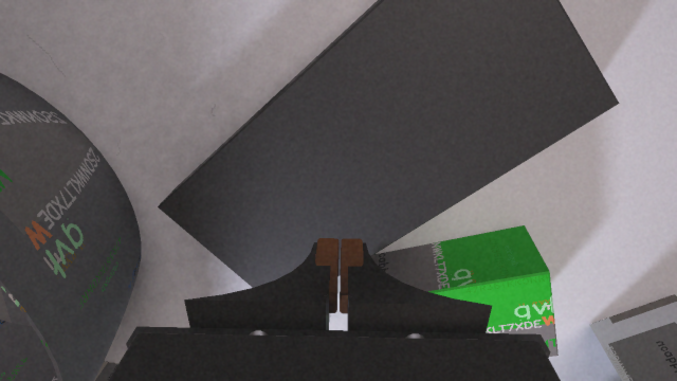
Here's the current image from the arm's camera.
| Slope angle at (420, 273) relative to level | 90 deg |
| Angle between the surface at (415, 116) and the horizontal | 0 deg |
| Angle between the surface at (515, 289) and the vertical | 90 deg |
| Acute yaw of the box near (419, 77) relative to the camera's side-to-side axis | 41 deg |
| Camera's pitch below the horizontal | 61 deg |
